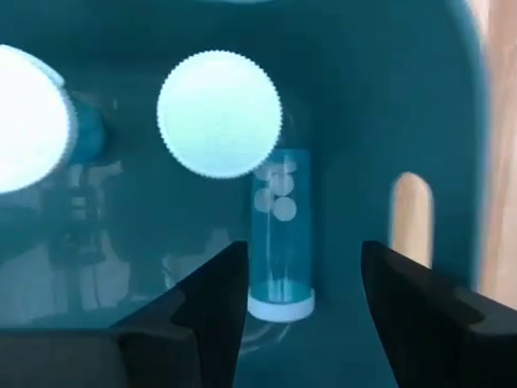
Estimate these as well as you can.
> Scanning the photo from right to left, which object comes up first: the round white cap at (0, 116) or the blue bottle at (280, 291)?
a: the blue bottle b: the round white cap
a: the blue bottle
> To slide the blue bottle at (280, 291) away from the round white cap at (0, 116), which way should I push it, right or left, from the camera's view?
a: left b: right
b: right
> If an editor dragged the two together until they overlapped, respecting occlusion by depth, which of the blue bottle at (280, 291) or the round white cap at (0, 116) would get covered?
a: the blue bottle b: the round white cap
a: the blue bottle
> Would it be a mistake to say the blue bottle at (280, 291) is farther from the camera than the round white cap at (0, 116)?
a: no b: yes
a: no
